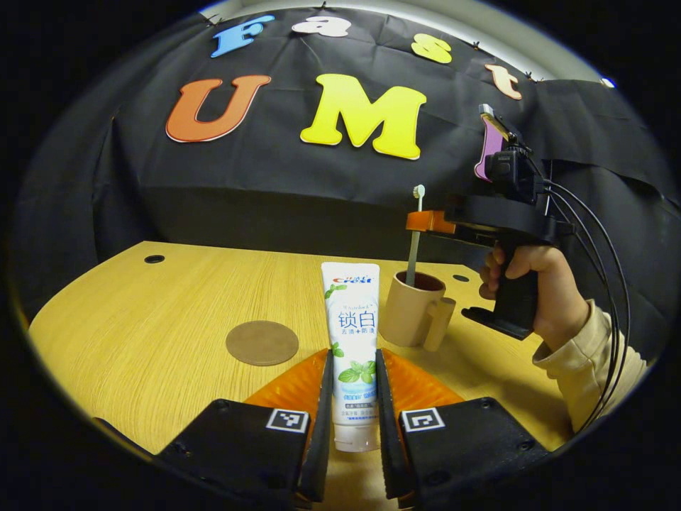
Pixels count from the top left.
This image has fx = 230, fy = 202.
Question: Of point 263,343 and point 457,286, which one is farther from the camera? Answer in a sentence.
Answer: It's point 457,286.

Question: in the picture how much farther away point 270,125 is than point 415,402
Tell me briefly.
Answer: Roughly 0.407m farther from the camera.

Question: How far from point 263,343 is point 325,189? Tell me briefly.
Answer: About 0.457m apart.

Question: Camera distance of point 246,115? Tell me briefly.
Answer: 0.451m from the camera.

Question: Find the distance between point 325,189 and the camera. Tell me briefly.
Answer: 0.565m or so.

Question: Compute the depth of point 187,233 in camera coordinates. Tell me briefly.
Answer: Looks like 0.511m.

